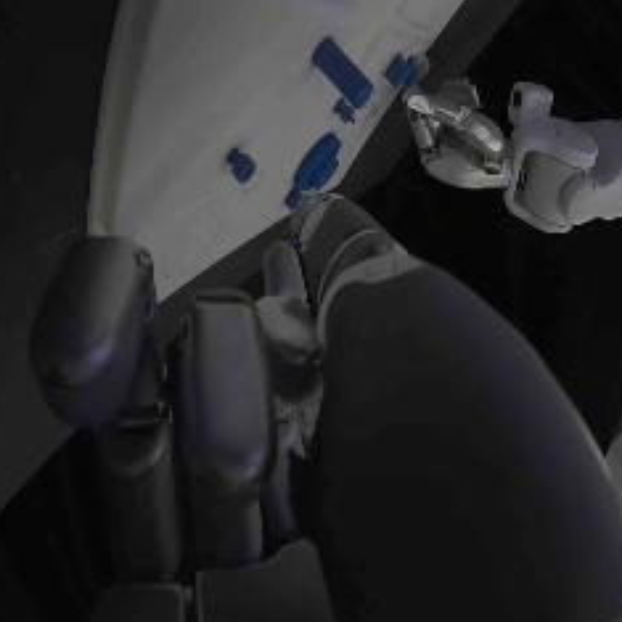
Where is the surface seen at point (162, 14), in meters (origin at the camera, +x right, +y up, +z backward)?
(-0.054, 0.080, -0.103)

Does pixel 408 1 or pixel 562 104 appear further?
pixel 562 104

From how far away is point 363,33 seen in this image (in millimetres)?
239

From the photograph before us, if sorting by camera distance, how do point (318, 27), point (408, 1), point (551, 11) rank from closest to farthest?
point (318, 27)
point (408, 1)
point (551, 11)

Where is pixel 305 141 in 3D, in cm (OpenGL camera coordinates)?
(-0.7, 12.4, -31.6)

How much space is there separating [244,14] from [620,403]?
4.509ft

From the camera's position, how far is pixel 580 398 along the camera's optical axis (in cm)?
92.3

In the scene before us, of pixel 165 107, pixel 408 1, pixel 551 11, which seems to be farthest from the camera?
pixel 551 11

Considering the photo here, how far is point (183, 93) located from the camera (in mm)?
138

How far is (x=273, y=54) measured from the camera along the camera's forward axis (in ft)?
0.542

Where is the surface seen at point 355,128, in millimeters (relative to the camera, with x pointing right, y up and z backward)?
(49, 174, -400)

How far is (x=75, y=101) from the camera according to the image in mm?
119

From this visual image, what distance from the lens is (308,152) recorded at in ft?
1.106

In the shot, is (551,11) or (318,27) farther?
(551,11)

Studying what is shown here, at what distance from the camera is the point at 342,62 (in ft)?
0.611

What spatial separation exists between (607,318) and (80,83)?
51.48 inches

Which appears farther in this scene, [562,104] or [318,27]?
[562,104]

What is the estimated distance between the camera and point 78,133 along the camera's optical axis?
0.131 m

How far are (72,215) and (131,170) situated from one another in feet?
0.143

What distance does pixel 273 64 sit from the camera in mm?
172

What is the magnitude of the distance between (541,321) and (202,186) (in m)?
1.059

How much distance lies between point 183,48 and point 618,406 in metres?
1.384

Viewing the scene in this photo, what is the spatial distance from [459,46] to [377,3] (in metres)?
0.356
